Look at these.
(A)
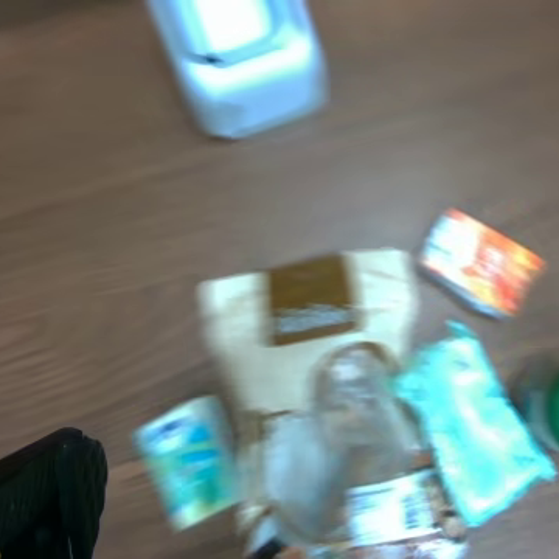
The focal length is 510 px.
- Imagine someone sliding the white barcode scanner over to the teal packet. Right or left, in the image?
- right
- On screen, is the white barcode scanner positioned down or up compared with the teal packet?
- up
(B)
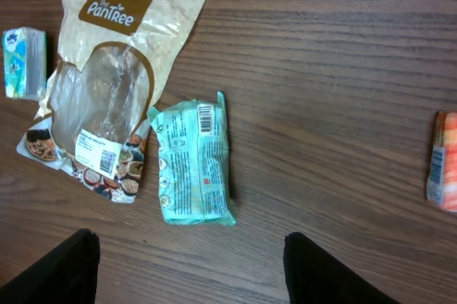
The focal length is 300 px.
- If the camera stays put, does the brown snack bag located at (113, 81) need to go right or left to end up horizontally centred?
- right
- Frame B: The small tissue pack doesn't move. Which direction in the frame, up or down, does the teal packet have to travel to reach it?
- up
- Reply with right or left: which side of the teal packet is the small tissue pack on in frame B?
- left
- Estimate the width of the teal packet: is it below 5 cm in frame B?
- no
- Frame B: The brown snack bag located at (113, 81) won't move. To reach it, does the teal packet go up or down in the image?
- up
